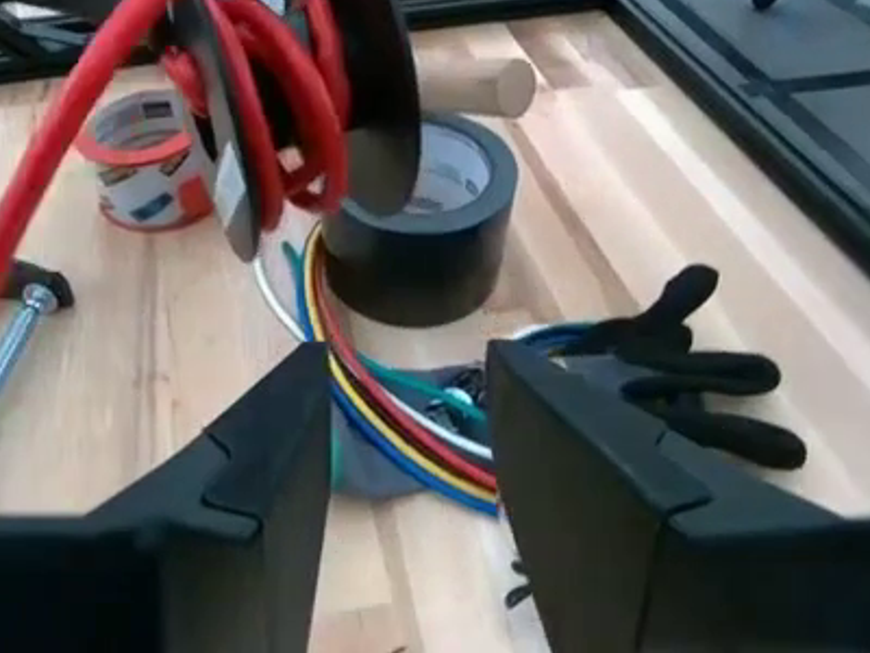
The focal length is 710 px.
Looking at this image, if the gripper moves 38 cm forward, will the fingertips stop short of the black glove? Answer: No
Tell me if the orange-red tape roll is up or down from the black glove in this photo. Answer: up
Horizontally, is the orange-red tape roll on the left of the gripper? Answer: Yes
Along the gripper's pointing axis, does a displacement of 70 cm bring the fingertips beyond the plane level with the orange-red tape roll? Answer: Yes
Can you say whether the gripper must move left to come in line with the black glove, which is not moving? Answer: No
